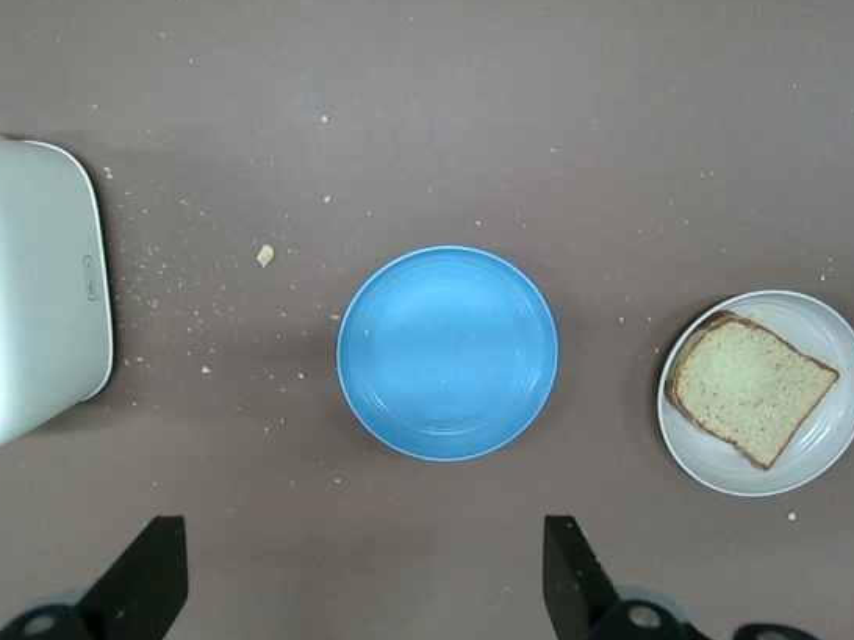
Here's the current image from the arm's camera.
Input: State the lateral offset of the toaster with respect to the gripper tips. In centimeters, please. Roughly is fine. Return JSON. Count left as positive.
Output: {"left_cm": 26}
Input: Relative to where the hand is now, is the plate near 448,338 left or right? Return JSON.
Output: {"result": "right"}
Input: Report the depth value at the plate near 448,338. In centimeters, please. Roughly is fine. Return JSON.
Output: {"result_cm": 56}
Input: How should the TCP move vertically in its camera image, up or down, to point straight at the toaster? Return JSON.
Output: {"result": "up"}
